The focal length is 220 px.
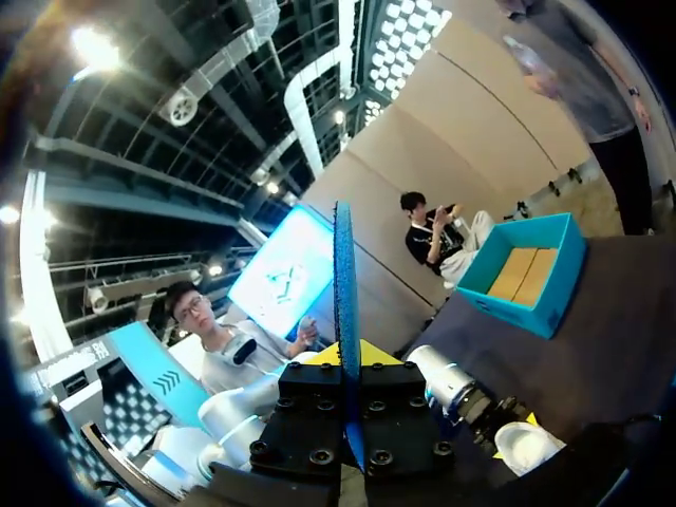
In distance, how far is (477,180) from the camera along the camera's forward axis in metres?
1.946

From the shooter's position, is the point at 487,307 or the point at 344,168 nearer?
the point at 487,307

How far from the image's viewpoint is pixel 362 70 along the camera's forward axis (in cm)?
476.5

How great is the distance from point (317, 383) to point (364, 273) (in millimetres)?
2024

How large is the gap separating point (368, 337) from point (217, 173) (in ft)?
18.925

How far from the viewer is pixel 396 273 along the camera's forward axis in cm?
209.0

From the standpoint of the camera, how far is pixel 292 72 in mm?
3712

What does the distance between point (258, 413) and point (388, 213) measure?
6.194 ft

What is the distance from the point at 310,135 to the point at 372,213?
5324 millimetres

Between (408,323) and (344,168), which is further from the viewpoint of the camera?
(408,323)

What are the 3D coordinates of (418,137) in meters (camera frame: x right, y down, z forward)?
(0.657, -1.215, 1.914)

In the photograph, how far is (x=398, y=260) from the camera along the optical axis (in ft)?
6.797

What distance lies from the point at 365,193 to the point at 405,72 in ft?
16.718

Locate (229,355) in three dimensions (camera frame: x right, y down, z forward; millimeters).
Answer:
(-472, 367, 702)

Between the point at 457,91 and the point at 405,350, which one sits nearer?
the point at 457,91

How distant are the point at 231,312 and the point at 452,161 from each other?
9.063 ft

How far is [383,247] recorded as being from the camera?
2059mm

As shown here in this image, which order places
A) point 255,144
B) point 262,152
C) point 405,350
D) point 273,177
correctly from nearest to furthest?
point 405,350, point 255,144, point 262,152, point 273,177

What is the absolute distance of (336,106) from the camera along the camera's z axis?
5.865 metres

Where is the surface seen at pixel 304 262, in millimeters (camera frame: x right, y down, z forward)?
(-404, 24, 1841)

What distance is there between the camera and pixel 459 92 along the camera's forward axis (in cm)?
143.3

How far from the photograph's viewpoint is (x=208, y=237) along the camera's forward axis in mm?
5988

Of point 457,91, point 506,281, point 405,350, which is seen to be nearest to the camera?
point 506,281
